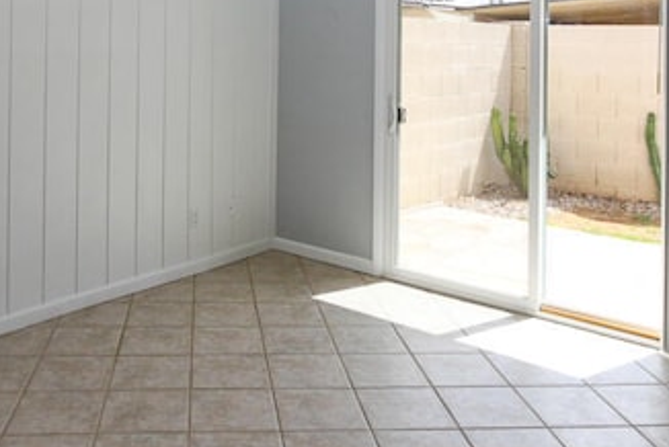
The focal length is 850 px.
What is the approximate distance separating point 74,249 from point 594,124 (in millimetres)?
2788

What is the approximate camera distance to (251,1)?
5.52 metres

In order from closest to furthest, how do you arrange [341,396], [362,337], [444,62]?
1. [341,396]
2. [362,337]
3. [444,62]

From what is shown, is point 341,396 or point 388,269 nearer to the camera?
point 341,396

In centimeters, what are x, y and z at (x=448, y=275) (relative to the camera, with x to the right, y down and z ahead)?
(68, 31, 499)

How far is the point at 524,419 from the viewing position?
320 cm

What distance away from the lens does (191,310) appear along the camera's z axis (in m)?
4.67

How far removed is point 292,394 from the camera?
351 centimetres

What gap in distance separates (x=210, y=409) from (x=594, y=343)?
185 centimetres

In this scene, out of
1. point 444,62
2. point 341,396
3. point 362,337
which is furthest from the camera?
point 444,62

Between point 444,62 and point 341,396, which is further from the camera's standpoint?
point 444,62

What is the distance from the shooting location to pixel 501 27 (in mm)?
4550

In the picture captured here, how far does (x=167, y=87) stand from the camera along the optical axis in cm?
504

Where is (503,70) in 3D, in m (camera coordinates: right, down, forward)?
(0.93, -0.84, 4.56)

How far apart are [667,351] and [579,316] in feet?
1.94

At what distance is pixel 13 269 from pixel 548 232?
2702mm

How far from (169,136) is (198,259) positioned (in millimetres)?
810

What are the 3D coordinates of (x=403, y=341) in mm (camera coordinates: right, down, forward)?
(338, 571, 4120)

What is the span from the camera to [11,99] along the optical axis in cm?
422

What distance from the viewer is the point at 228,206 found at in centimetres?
558

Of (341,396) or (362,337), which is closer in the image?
(341,396)

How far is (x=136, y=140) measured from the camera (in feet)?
16.1

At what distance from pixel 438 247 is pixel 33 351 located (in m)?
2.31
